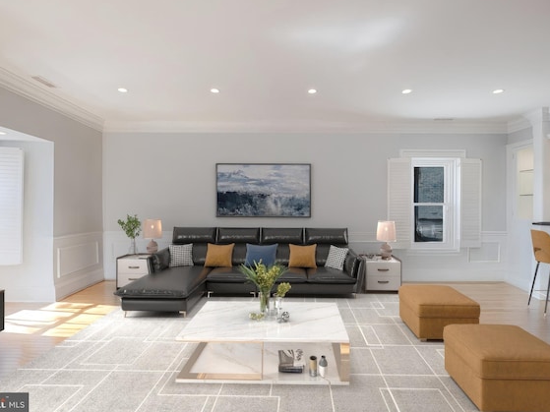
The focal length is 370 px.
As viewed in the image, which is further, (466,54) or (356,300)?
(356,300)

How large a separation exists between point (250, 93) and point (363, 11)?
7.28 feet

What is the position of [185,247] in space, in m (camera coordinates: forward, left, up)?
(5.69, 1.39, -0.64)

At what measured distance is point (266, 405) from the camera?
96.6 inches

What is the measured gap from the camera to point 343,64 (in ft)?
12.0

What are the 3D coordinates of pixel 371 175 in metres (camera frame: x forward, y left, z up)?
(6.28, -1.66, 0.52)

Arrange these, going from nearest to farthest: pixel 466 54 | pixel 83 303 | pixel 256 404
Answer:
pixel 256 404
pixel 466 54
pixel 83 303

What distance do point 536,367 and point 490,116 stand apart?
455 cm

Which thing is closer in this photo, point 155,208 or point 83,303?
point 83,303

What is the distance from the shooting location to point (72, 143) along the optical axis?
5435 mm

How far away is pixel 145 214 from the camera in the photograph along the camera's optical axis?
249 inches

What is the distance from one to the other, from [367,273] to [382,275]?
223mm

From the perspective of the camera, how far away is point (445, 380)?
2.80 m

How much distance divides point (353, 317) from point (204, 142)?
3.80 m

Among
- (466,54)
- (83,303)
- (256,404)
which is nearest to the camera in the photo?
(256,404)

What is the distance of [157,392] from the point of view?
261 centimetres

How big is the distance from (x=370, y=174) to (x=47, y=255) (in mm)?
5063

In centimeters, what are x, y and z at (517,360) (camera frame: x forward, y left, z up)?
(228, -151, -96)

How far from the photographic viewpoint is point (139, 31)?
2980 mm

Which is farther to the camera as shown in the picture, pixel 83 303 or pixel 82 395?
pixel 83 303

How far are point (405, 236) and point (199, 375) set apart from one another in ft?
14.8

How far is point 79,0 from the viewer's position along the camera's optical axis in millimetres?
2543

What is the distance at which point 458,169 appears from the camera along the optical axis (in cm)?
633
